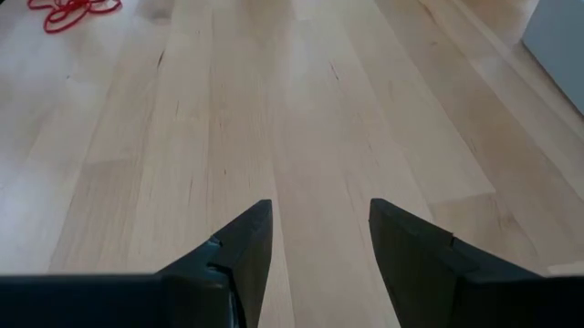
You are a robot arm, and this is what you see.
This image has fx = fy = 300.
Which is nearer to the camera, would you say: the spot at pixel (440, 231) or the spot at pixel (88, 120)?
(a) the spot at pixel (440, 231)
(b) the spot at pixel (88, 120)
a

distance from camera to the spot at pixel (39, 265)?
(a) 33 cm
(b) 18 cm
b

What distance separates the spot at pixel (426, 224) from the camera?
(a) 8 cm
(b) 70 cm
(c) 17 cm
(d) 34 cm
a

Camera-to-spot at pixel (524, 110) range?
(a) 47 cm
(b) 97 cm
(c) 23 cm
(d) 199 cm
c

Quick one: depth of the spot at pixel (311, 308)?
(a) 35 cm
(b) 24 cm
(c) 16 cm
c

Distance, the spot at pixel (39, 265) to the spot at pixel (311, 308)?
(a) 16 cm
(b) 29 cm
a

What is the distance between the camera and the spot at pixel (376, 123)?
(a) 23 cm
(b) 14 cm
a

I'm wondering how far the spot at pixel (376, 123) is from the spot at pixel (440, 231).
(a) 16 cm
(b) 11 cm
a

